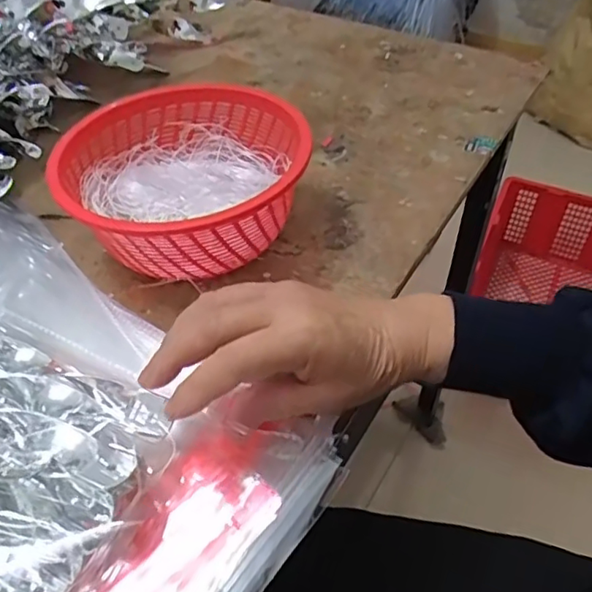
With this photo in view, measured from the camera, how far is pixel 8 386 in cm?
31.6

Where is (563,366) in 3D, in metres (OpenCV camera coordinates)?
(0.152, 0.040, 0.332)

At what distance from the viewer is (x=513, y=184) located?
53.74 inches

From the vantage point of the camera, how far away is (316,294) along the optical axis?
32.0 cm

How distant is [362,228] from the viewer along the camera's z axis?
1.518 feet

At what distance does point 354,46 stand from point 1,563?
0.614 m

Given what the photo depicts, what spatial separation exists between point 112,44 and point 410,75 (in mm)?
324

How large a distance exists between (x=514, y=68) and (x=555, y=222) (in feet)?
2.801

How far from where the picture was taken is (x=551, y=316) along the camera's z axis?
35.1 centimetres

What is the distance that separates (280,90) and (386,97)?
115 millimetres

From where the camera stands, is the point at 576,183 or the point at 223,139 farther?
the point at 576,183

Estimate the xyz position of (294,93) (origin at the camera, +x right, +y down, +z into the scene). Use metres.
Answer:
(-0.001, -0.214, 0.616)

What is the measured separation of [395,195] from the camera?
1.612ft

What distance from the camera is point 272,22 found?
28.57 inches

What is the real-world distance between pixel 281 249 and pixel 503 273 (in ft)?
3.859

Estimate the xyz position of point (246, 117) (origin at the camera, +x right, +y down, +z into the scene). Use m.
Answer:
(-0.040, -0.145, 0.473)

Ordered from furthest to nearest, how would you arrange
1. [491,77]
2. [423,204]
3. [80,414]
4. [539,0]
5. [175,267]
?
1. [539,0]
2. [491,77]
3. [423,204]
4. [175,267]
5. [80,414]

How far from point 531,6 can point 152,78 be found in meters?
1.672

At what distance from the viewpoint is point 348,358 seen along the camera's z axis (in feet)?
1.003

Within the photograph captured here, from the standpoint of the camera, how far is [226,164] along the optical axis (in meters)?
0.491

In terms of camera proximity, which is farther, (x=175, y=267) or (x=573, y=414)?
(x=175, y=267)

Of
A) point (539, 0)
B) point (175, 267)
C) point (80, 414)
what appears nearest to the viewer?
point (80, 414)

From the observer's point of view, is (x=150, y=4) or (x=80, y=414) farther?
(x=150, y=4)
